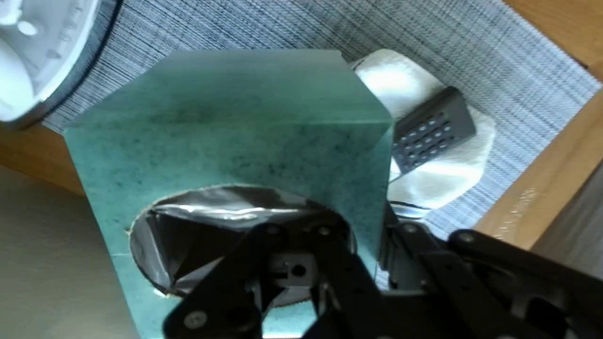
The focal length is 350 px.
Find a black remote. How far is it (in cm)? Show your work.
Position in the image: (436, 127)
Edge pixels: (411, 112), (436, 156)
Size in pixels = √((436 - 411)² + (156 - 112)²) = 51 px
Physical size ≈ 4.6 cm
Depth = focal length · physical size / size in pixels = 350 · 4.6 / 51 = 31.6 cm
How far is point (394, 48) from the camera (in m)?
0.322
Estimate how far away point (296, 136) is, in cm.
10.9
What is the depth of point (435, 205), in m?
0.343
